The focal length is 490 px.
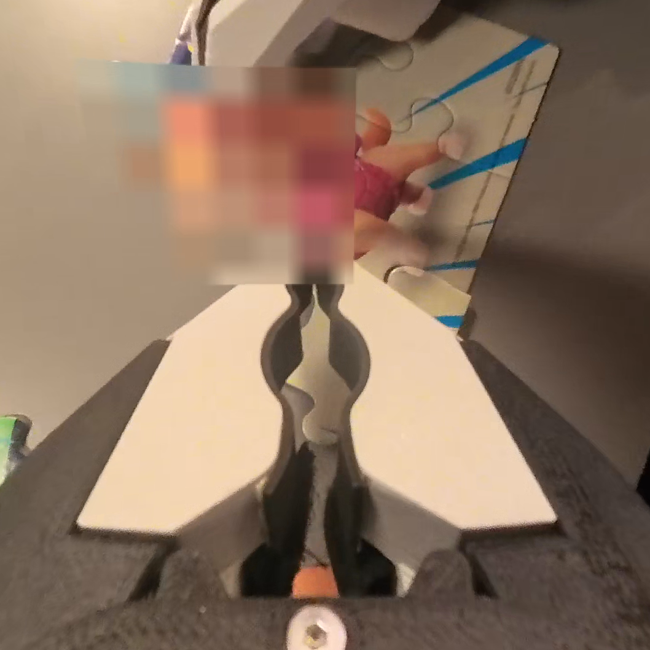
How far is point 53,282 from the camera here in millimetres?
154

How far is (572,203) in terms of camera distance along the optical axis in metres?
0.157

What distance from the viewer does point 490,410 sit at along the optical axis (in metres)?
0.083

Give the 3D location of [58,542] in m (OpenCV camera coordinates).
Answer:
(-0.034, 0.027, 0.064)

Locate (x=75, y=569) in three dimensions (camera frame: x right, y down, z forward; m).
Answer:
(-0.030, 0.029, 0.061)

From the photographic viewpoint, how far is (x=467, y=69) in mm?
156

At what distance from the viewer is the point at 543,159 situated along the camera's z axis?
6.17 inches

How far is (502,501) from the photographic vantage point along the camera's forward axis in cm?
6.9

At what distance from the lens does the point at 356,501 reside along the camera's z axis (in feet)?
0.257

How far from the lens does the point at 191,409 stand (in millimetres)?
82

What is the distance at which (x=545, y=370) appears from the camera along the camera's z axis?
156 millimetres

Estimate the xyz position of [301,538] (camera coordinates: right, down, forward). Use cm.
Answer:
(-0.7, 6.4, 15.3)
